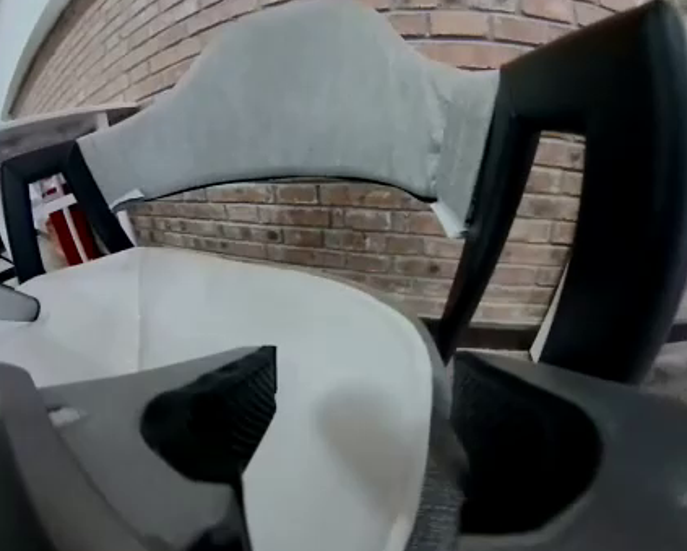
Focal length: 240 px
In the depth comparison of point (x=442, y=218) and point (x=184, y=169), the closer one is point (x=442, y=218).
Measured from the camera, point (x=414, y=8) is 28.3 cm away.
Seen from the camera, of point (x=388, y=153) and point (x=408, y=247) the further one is point (x=408, y=247).
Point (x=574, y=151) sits 33.9 cm from the camera.
